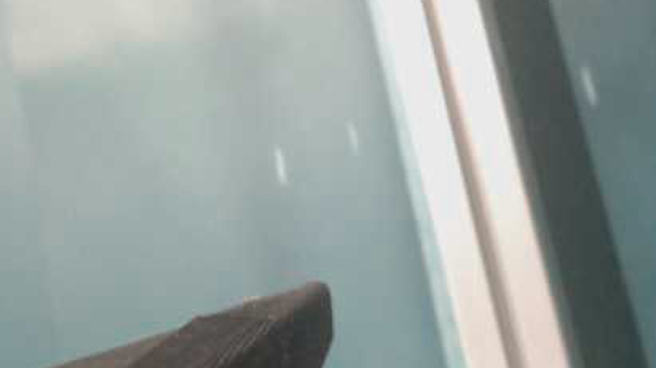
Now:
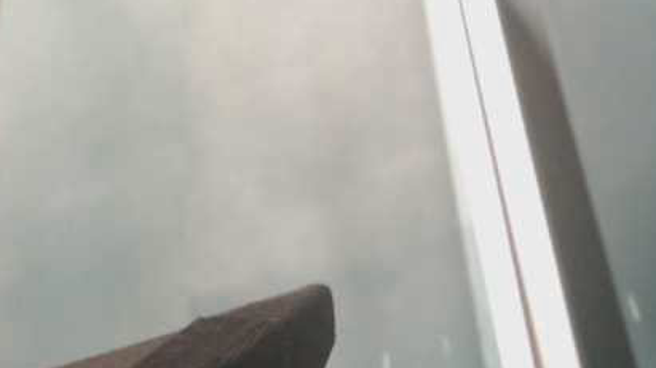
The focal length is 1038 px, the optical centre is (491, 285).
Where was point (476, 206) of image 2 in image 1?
out of view
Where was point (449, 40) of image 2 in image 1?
out of view
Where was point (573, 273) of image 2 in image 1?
[515, 46]
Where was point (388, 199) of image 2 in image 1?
out of view
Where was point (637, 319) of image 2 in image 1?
[597, 109]
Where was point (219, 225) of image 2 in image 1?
out of view
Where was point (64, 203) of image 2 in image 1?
out of view
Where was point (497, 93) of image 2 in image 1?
out of view
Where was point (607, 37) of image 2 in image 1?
out of view
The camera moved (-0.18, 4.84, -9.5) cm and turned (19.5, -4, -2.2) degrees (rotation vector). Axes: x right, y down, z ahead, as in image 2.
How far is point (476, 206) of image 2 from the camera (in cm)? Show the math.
Match in image 1: out of view, so can't triangulate
Estimated depth ≈ 43.3 cm
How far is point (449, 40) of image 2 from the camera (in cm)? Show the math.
Match in image 1: out of view, so can't triangulate
Estimated depth ≈ 47.8 cm
